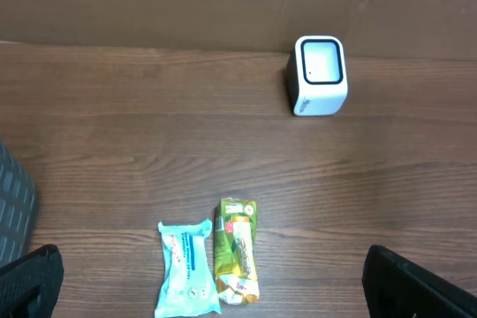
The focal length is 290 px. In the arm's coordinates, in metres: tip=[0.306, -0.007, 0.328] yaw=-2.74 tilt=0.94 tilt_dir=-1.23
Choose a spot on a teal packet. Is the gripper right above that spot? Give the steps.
Teal packet: at (187, 299)
Spot straight below the gripper: (187, 296)
Gap right in the image: about 0.000 m
Gap up in the image: about -0.004 m
Image right, in the arm's axes = (cos(yaw), sin(yaw)) = (cos(-2.74), sin(-2.74)) = (-0.920, -0.391)
Image up, in the arm's axes = (-sin(yaw), cos(yaw)) = (0.391, -0.920)
Move = gap right * image right + gap up * image up = 0.000 * (-0.920, -0.391) + (-0.004) * (0.391, -0.920) = (-0.002, 0.004) m
Goal = tip + move = (0.306, -0.007) + (-0.002, 0.004) = (0.304, -0.003) m
Length of the move = sqrt((-0.002)^2 + 0.004^2) = 0.004 m
Lined up (within 0.02 m)? 0.004 < 0.02, so yes
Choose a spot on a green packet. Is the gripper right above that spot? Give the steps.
Green packet: at (237, 211)
Spot straight below the gripper: (187, 296)
Gap right in the image: about 0.064 m
Gap up in the image: about 0.107 m
Image right, in the arm's axes = (cos(yaw), sin(yaw)) = (cos(-2.74), sin(-2.74)) = (-0.920, -0.391)
Image up, in the arm's axes = (-sin(yaw), cos(yaw)) = (0.391, -0.920)
Move = gap right * image right + gap up * image up = 0.064 * (-0.920, -0.391) + 0.107 * (0.391, -0.920) = (-0.017, -0.123) m
Goal = tip + move = (0.306, -0.007) + (-0.017, -0.123) = (0.289, -0.130) m
Length of the move = sqrt((-0.017)^2 + (-0.123)^2) = 0.124 m
Lined up (within 0.02 m)? 0.124 >= 0.02, so no
